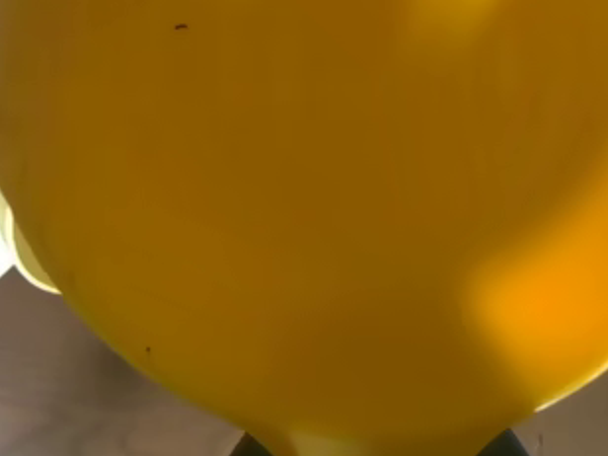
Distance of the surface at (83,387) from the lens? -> Looks like 50.6 cm.
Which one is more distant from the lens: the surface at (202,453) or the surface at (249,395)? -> It would be the surface at (202,453).
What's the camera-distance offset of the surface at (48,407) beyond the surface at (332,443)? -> By about 41.0 cm.
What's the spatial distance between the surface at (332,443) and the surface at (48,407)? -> Approximately 45.9 cm.
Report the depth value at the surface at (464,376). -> It's roughly 6.7 cm from the lens.
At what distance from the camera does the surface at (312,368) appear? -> I'd say 7.0 cm.
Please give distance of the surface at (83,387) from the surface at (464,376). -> It comes to 48.4 cm.
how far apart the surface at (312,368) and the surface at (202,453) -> 92.0 cm
